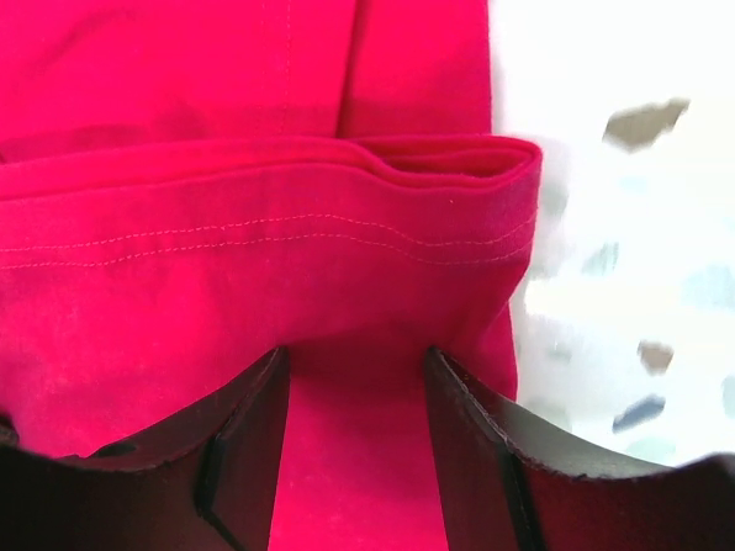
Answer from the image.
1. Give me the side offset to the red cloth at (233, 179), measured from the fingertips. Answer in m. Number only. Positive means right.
-0.033
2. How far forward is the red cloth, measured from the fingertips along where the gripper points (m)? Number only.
0.028
